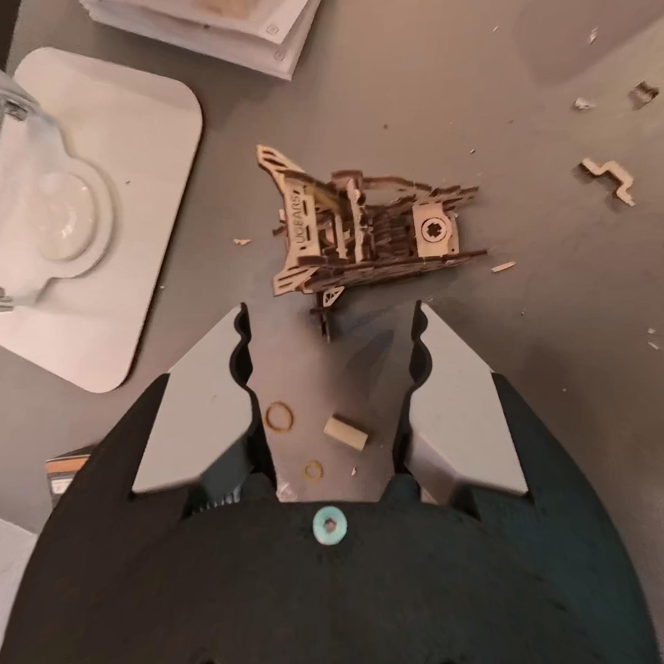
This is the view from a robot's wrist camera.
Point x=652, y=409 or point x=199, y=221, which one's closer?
point x=652, y=409
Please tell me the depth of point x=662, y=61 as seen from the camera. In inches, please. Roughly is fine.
5 inches
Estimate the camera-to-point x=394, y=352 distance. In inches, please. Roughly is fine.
7 inches
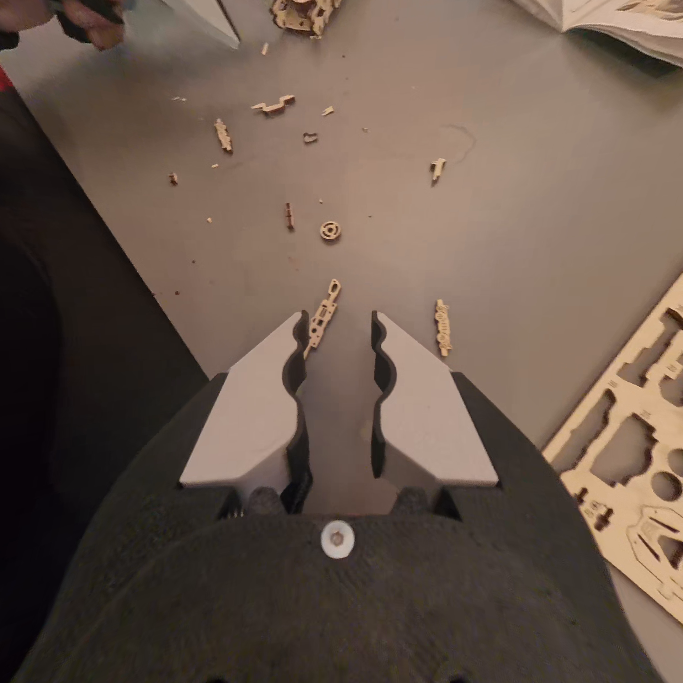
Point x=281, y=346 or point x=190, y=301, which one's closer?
point x=281, y=346
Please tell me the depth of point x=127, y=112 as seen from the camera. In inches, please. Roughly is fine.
9 inches
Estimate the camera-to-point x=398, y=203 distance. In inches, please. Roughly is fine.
7 inches
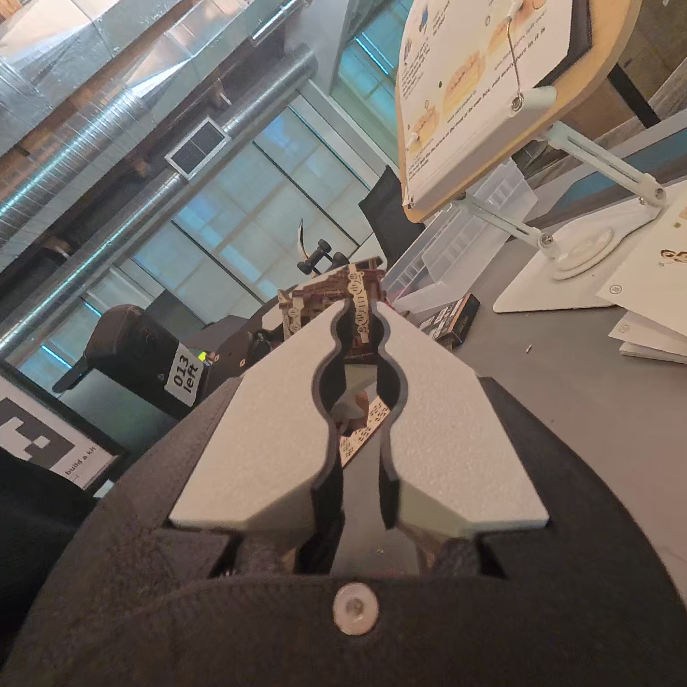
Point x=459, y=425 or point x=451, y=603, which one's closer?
point x=451, y=603
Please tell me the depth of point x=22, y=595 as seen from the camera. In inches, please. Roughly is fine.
10 inches
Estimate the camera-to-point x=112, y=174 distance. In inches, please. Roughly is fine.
159 inches
